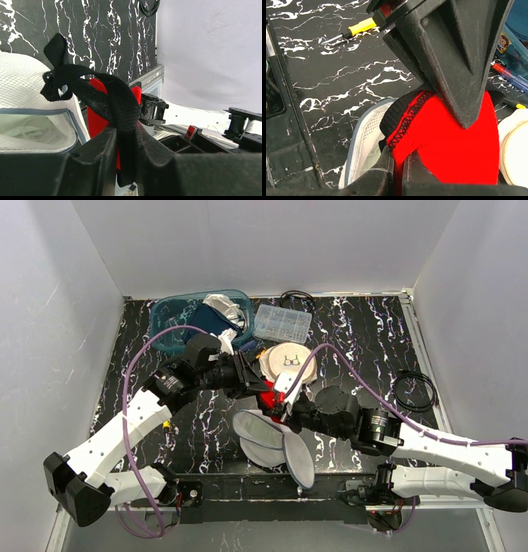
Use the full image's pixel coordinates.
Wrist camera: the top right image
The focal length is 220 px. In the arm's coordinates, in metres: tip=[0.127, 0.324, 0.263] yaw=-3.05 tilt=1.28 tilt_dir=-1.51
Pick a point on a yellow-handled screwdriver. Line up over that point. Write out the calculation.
Yellow-handled screwdriver: at (360, 27)
Spot straight below the gripper: (401, 151)
Offset right in the image ≈ -0.072 m
Offset up in the image ≈ 0.331 m
Image right, in the arm's axes = (cos(yaw), sin(yaw)) = (cos(-3.05), sin(-3.05)) = (-0.996, -0.091)
Image up, in the arm's axes = (-sin(yaw), cos(yaw)) = (0.091, -0.996)
Move = offset right · image right + offset up · image up = -0.072 · (-0.996, -0.091) + 0.331 · (0.091, -0.996) = (0.102, -0.323) m
Goal = tip + move = (0.127, 0.324) + (0.102, -0.323) = (0.229, 0.001) m
Distance to move = √(0.102² + (-0.323)²) = 0.339 m
Lined up to begin with (within 0.02 m)? 0.339 ≥ 0.02, so no
